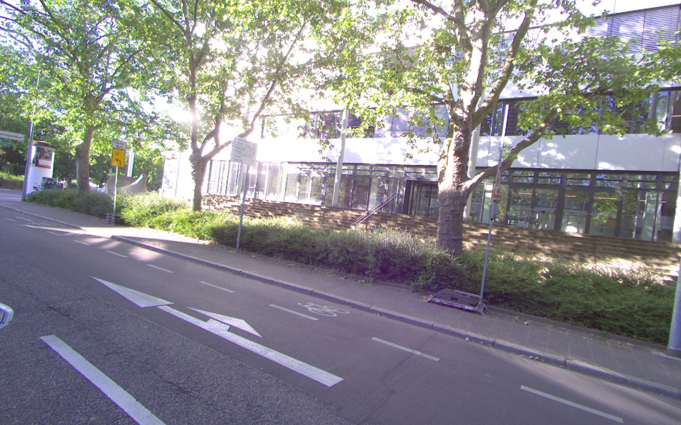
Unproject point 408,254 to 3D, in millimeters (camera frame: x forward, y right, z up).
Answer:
(8724, 1648, -781)

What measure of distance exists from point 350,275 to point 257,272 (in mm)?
2414

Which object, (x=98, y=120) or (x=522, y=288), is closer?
(x=522, y=288)

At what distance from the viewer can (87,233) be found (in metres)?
12.6

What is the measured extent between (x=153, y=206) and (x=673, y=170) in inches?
901

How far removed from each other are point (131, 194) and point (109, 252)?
10.1 meters

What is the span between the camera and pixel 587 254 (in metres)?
12.5

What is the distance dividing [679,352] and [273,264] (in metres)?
8.72

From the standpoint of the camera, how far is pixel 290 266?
10148mm

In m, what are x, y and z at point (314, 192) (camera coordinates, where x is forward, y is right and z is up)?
(30.52, -2.41, 2.48)

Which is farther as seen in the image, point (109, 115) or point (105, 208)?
point (109, 115)

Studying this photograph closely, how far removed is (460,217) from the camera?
8590 mm

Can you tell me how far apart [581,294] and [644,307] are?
1.00 meters

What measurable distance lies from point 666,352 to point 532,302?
209 cm

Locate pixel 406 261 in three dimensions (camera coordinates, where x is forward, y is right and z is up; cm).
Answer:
(851, 157, -93)

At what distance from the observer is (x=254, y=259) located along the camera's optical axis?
419 inches

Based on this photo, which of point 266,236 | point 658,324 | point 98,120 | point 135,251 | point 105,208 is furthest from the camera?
point 98,120

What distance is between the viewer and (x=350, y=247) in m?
9.74

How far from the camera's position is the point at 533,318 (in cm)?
699

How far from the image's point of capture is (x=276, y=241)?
1091cm

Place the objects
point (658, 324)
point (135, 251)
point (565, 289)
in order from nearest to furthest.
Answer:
point (658, 324) → point (565, 289) → point (135, 251)

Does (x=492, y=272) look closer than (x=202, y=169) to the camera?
Yes

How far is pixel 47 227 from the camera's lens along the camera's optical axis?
41.0ft
